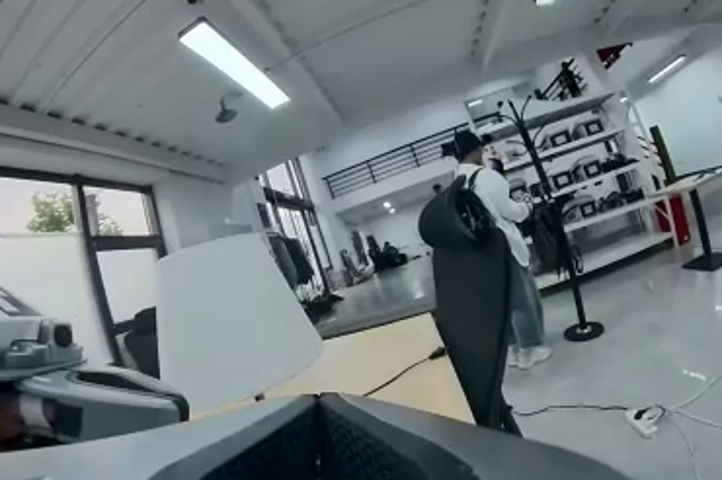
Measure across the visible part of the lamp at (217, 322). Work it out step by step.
Actual size ≈ 16.6 cm
Endpoints: (160, 353), (288, 285)
Apparent size = sqrt((288 - 160)^2 + (353 - 285)^2) = 145 px
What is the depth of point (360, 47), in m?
2.451
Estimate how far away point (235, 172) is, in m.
4.156
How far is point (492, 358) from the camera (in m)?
0.516
